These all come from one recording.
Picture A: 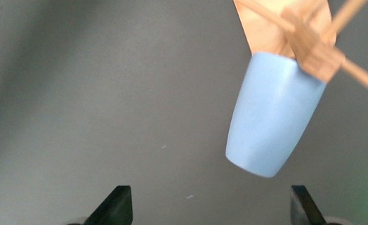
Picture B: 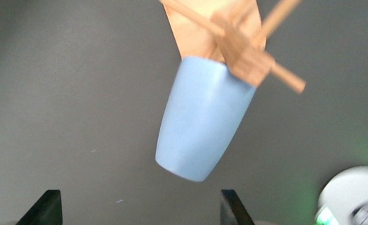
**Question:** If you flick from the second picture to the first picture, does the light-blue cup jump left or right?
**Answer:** right

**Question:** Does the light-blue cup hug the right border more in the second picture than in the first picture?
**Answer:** no

